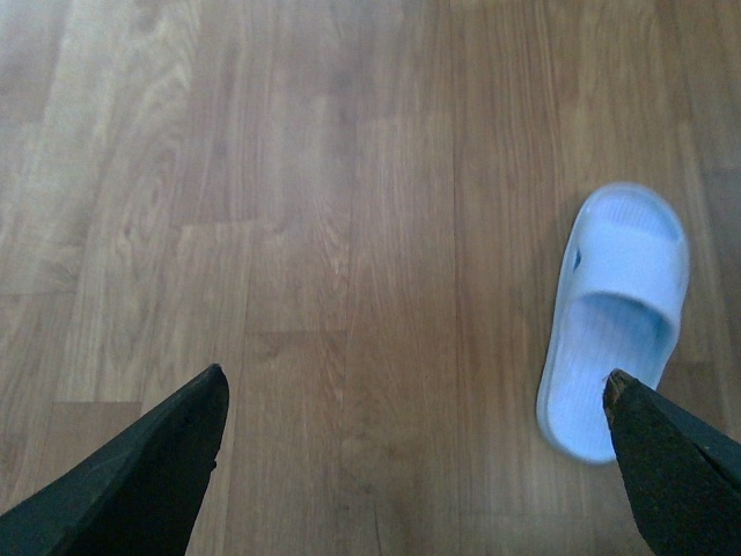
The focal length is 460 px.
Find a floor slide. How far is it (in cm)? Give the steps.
Pixel: (620, 313)
Endpoints: (590, 462), (641, 186)
Apparent size = √((641 - 590)² + (462 - 186)²) = 281 px
Actual size ≈ 25.2 cm
Depth = focal length · actual size / apparent size = 460 · 25.2 / 281 = 41.3 cm
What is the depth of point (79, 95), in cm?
61.9
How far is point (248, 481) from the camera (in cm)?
43.5
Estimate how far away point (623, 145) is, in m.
0.452
